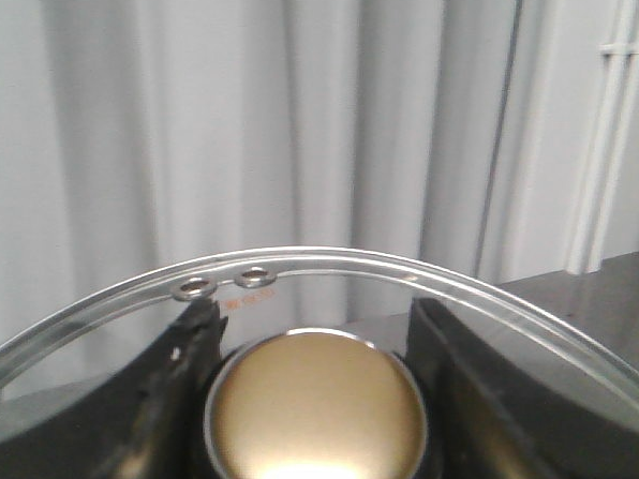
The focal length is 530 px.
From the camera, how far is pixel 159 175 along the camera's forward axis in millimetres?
552

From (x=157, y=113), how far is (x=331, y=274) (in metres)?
0.363

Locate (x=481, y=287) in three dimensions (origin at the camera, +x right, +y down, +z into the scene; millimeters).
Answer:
(69, 20, 228)

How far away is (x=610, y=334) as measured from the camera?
0.714m

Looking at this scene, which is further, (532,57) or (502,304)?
(532,57)

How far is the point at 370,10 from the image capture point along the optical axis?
0.592 metres

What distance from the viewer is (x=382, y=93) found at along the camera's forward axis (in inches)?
25.47

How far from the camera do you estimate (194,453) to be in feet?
0.310

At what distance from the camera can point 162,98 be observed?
51.9 centimetres

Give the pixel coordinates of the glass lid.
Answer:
(399,266)

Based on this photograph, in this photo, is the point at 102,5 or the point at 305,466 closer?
the point at 305,466

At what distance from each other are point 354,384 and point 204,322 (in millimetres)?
34

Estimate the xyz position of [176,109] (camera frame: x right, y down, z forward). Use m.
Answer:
(-0.142, -0.129, 0.517)

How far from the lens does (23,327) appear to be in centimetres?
52.8

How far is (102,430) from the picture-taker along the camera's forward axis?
0.077 metres

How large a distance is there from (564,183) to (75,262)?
69.3 cm

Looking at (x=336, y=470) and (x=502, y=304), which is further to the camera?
(x=502, y=304)

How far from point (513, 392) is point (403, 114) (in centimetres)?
59.6
